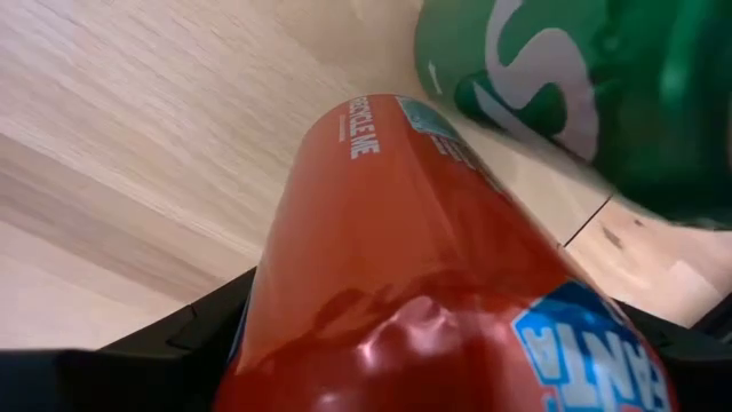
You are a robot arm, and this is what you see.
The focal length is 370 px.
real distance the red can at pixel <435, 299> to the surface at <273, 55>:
125 mm
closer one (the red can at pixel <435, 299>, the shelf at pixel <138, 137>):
the red can
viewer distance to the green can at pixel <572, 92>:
58 mm
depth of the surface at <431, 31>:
119 mm
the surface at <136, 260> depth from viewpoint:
215 mm
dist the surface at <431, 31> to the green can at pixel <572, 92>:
73 mm
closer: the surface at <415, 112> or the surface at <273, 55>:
the surface at <415, 112>
